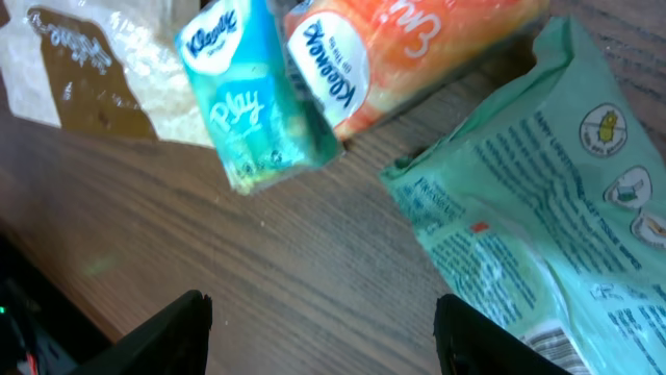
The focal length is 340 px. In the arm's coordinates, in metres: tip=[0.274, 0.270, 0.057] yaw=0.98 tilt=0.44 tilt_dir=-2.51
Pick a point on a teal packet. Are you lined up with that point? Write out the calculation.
Teal packet: pixel (531, 198)
Spot straight below the gripper: (389, 227)
Offset right in the picture ≈ 0.048 m
Offset up in the picture ≈ 0.031 m
Picture right, in the arm's axes = (cos(yaw), sin(yaw)) = (cos(0.98), sin(0.98)) = (0.557, 0.830)
Picture up, in the arm's axes = (-sin(yaw), cos(yaw)) = (-0.830, 0.557)
Move = offset right × picture right + offset up × picture up = 0.048 × (0.557, 0.830) + 0.031 × (-0.830, 0.557) = (0.001, 0.057) m
New position = tip + move = (0.274, 0.270) + (0.001, 0.057) = (0.275, 0.327) m
Distance to move = √(0.001² + 0.057²) = 0.057 m
Lined up (within 0.02 m)? 0.057 ≥ 0.02, so no
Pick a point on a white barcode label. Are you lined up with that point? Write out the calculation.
White barcode label: pixel (548, 342)
Spot straight below the gripper: (389, 227)
Offset right in the picture ≈ 0.063 m
Offset up in the picture ≈ -0.022 m
Picture right, in the arm's axes = (cos(yaw), sin(yaw)) = (cos(0.98), sin(0.98)) = (0.557, 0.830)
Picture up, in the arm's axes = (-sin(yaw), cos(yaw)) = (-0.830, 0.557)
Move = offset right × picture right + offset up × picture up = 0.063 × (0.557, 0.830) + (-0.022) × (-0.830, 0.557) = (0.053, 0.040) m
New position = tip + move = (0.274, 0.270) + (0.053, 0.040) = (0.327, 0.310) m
Distance to move = √(0.053² + 0.040²) = 0.066 m
Lined up (within 0.02 m)? 0.066 ≥ 0.02, so no
